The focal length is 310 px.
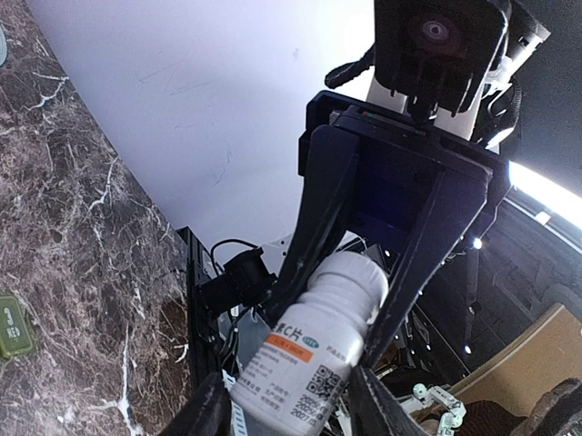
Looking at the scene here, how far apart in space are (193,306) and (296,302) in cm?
42.4

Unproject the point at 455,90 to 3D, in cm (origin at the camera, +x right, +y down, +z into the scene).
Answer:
(5.4, -4.0, 8.1)

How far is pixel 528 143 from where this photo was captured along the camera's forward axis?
242.1 cm

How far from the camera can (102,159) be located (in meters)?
0.435

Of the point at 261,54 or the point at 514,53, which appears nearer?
the point at 514,53

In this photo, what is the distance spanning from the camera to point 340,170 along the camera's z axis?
117 mm

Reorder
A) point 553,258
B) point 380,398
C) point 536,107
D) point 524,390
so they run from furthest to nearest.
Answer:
point 553,258
point 536,107
point 524,390
point 380,398

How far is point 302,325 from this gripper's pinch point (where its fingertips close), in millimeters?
21

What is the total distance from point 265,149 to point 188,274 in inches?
12.03

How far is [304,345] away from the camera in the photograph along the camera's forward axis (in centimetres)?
8.9

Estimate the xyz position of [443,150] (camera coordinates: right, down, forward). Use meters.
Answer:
(0.067, -0.029, 0.116)

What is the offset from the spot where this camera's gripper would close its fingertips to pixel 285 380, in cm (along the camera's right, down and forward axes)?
(-0.2, -0.7, -1.0)

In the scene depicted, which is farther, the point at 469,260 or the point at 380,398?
the point at 469,260

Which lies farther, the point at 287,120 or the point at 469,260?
the point at 469,260

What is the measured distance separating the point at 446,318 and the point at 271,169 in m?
5.297

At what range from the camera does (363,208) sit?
0.504ft

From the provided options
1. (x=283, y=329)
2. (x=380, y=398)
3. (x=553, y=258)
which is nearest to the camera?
(x=380, y=398)

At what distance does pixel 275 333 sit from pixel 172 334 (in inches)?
13.55

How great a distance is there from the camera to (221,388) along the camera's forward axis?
80 millimetres

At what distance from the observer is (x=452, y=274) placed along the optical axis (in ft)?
13.993

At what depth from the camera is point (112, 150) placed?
48.6cm

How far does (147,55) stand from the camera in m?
0.497

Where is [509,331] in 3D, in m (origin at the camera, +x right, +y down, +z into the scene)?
(3.062, 1.525, 3.260)

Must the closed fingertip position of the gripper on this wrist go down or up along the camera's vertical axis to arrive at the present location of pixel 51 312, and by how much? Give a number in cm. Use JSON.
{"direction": "down", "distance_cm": 2.5}

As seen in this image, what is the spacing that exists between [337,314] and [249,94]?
0.575 metres

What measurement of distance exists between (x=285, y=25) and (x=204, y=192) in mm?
391

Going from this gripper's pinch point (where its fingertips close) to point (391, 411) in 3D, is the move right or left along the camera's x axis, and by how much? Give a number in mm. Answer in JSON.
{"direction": "right", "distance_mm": 24}
